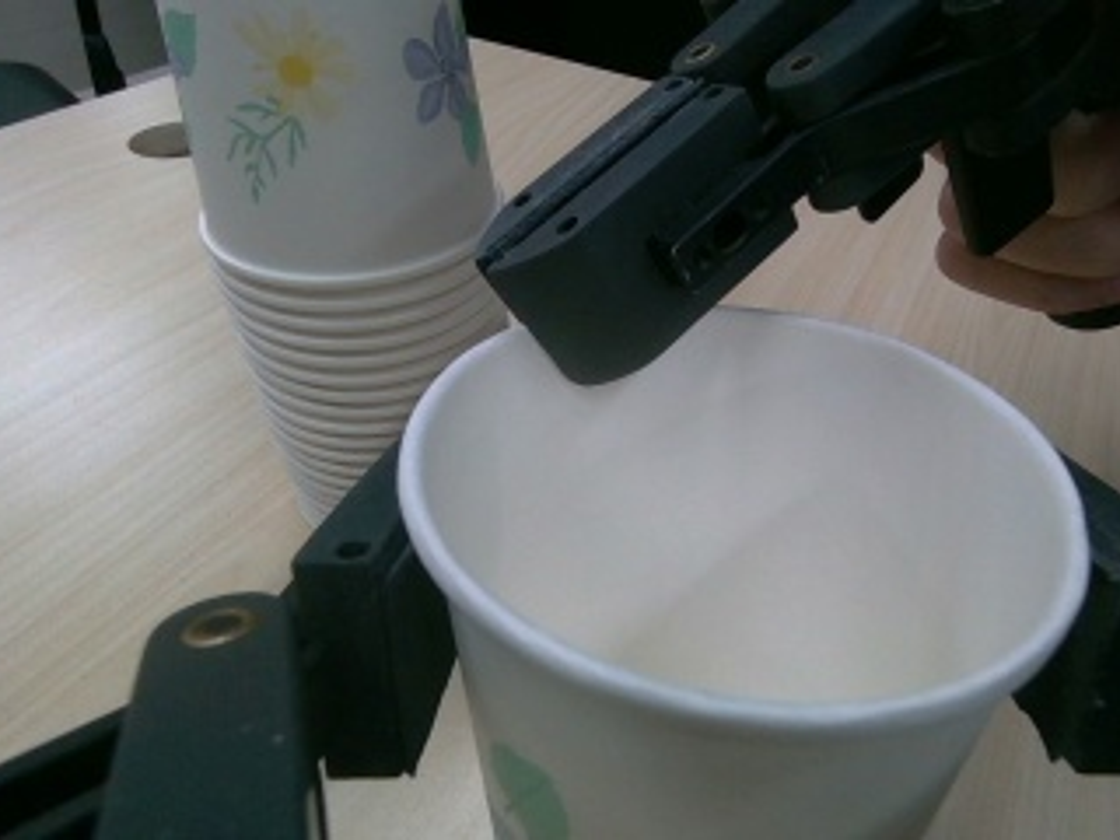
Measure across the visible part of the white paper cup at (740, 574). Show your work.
True size ≈ 5.4 cm
Edge pixels: (432, 574), (1086, 574)
Size in pixels = 1086 - 432 = 654 px
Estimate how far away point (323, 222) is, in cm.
15.6
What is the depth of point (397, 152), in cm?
15.4
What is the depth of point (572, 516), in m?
0.10
